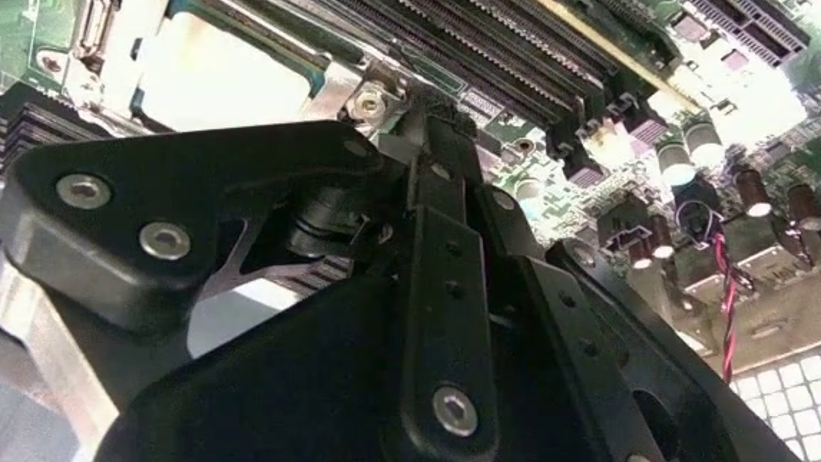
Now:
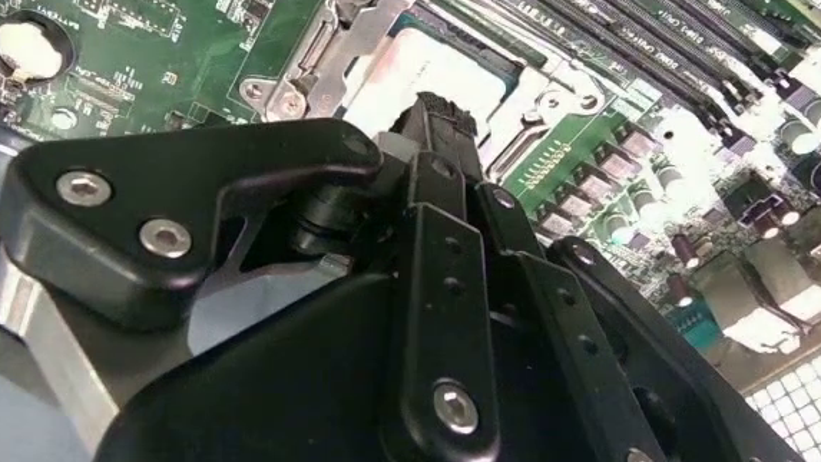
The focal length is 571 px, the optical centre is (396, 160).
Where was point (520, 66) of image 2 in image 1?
[325, 61]
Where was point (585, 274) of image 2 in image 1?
on the gripper
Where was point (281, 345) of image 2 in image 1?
on the gripper
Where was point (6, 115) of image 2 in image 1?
out of view
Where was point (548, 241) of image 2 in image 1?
hidden
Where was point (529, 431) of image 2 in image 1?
on the gripper
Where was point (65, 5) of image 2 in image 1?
out of view
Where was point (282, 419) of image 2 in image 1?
on the gripper
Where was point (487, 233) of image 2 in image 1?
on the gripper
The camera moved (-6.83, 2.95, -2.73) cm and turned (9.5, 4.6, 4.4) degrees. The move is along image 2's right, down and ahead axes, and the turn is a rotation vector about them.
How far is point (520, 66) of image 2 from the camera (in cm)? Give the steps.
Match in image 1: (325, 61)
Lens distortion: small
With the camera's turn undone = (325, 61) rotated by (-9.5, -4.6, -4.4) degrees = (275, 163)
Parallax in x = 275 - 520 = -245 px
Pixels from centre = 275 - 396 = -121 px
Depth = (focal length * move right - pixels from centre * move ahead) / parallax = (571 * (-6.83) - (-121) * (-2.73)) / (-245) = (-3899.93 - 330.33) / (-245) = -4230.26 / (-245) = 17.3 cm
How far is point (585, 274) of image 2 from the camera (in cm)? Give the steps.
Match in image 1: it moves with the camera, so can't triangulate
Depth by eye: about 11.2 cm
